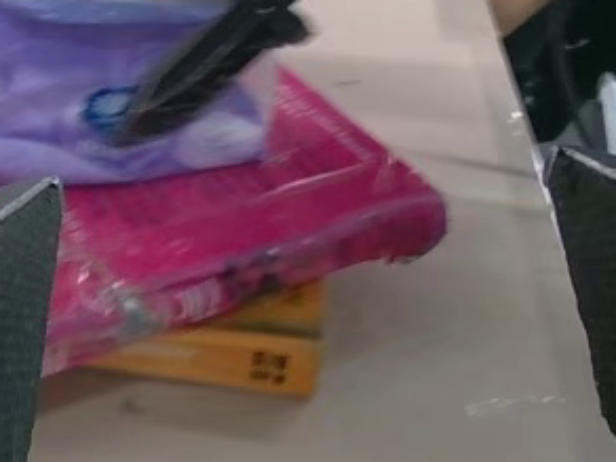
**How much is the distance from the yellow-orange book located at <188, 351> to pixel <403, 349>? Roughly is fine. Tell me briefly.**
The distance from the yellow-orange book located at <188, 351> to pixel <403, 349> is 8 cm.

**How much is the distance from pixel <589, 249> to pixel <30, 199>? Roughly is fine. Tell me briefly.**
The distance from pixel <589, 249> to pixel <30, 199> is 6 cm.

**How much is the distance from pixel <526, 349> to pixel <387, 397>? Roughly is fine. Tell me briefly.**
The distance from pixel <526, 349> to pixel <387, 397> is 7 cm.

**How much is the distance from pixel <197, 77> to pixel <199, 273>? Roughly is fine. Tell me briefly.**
The distance from pixel <197, 77> to pixel <199, 273> is 7 cm.

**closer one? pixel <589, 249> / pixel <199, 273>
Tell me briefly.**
Of pixel <199, 273> and pixel <589, 249>, the one nearer the lens is pixel <589, 249>.

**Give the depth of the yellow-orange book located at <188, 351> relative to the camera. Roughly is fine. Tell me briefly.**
The estimated depth of the yellow-orange book located at <188, 351> from the camera is 29 cm.

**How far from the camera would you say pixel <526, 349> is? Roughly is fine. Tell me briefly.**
Pixel <526, 349> has a depth from the camera of 33 cm.

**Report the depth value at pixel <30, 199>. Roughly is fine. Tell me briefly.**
The depth of pixel <30, 199> is 9 cm.

